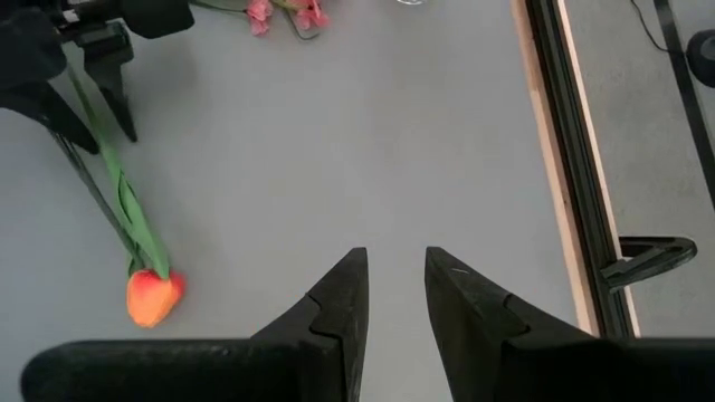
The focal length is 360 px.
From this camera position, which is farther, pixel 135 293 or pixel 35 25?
pixel 135 293

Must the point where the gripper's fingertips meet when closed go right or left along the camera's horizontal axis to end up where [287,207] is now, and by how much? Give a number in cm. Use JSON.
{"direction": "left", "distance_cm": 7.2}

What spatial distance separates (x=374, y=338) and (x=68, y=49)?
1.127ft

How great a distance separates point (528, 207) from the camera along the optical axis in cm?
34.4

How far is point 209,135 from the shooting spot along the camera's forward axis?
0.982ft

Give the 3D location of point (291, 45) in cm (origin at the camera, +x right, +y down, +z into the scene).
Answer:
(-6.3, -14.2, 32.2)

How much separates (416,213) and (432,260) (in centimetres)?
22.9

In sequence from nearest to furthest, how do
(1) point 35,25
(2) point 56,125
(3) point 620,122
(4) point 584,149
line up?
(1) point 35,25 → (2) point 56,125 → (4) point 584,149 → (3) point 620,122

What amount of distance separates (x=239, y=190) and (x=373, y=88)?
15.0 cm

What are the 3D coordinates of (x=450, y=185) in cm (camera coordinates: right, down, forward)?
(8.2, -1.6, 33.2)

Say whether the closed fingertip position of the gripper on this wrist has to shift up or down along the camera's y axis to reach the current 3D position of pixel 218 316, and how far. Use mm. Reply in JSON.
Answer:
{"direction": "down", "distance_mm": 71}

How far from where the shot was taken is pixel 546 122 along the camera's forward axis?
360mm

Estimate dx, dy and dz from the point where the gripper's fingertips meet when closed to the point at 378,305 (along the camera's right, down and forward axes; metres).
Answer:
(0.004, 0.069, 0.197)

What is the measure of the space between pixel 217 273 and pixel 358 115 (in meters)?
0.179

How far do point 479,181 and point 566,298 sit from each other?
13.8cm

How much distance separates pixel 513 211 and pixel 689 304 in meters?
1.668

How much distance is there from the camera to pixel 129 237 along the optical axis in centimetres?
27.9

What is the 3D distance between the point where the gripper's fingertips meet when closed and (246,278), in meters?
0.213

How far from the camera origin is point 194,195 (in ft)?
0.955

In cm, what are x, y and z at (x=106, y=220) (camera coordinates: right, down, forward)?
(-19.8, 1.4, 27.8)

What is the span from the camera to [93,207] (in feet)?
0.910

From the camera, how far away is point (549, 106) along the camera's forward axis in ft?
1.190

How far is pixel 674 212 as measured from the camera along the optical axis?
4.888 feet

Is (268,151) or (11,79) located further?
(268,151)

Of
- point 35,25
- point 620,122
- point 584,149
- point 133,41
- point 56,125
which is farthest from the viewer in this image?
point 620,122

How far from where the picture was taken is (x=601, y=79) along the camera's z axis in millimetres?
1522
